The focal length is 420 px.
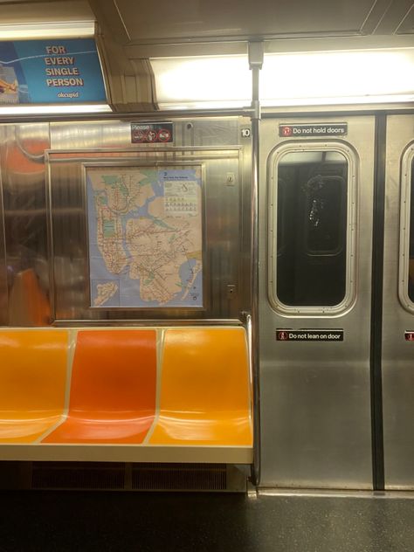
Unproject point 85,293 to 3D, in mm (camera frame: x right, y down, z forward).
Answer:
(-909, 127, 3125)

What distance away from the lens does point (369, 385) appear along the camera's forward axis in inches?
120

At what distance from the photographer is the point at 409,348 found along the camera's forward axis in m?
3.04

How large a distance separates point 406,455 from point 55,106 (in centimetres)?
351

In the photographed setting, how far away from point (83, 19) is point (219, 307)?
6.62 feet

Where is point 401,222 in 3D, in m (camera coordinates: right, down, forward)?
(1.38, -0.38, 2.98)

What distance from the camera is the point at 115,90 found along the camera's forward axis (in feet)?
9.00

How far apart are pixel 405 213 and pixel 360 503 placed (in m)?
2.04

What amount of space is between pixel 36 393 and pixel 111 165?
1691 millimetres

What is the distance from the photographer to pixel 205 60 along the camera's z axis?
248 cm

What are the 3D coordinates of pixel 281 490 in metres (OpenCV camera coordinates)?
(0.54, 1.55, 3.02)

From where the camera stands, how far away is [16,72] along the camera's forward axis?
273cm

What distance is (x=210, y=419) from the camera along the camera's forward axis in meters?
2.75

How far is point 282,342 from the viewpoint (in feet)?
10.2

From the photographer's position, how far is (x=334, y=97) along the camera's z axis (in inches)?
112

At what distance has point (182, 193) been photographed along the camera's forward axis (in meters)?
3.02

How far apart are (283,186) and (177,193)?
765mm

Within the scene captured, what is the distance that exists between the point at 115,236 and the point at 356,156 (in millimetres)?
1827
